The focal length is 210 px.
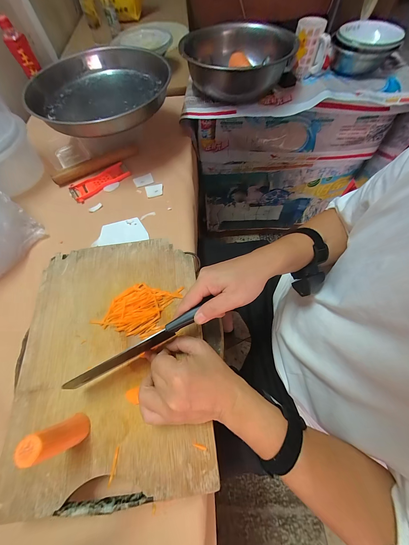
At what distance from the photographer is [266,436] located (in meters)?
0.258

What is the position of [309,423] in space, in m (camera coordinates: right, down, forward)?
(0.200, 0.288, 0.394)

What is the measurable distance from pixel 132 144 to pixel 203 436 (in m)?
0.708

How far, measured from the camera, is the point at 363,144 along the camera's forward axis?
2.657 ft

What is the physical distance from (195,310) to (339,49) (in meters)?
0.988

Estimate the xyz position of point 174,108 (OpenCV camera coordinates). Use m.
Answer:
(-0.126, -0.679, 0.859)

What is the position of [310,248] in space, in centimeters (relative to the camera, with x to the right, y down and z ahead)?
(17.0, -4.0, 33.4)

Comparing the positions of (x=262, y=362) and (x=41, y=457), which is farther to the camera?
(x=262, y=362)

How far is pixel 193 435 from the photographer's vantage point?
11.40 inches

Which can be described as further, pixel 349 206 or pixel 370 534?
pixel 349 206

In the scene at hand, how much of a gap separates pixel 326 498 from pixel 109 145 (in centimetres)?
83.2

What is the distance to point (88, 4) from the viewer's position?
926 mm

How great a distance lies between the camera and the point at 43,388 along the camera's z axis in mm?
323

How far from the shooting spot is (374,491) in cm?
23.4

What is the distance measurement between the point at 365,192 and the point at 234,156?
2.159ft

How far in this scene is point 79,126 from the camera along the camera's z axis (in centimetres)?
48.2

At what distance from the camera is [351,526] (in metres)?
0.224

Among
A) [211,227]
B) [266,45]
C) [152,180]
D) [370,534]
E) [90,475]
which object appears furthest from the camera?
[211,227]

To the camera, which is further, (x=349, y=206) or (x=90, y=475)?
(x=349, y=206)

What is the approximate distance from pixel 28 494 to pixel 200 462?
0.229 metres

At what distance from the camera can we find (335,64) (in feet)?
2.332

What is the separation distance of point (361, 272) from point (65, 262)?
0.519 meters

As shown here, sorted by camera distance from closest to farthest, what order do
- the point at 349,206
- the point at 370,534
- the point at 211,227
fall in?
the point at 370,534, the point at 349,206, the point at 211,227
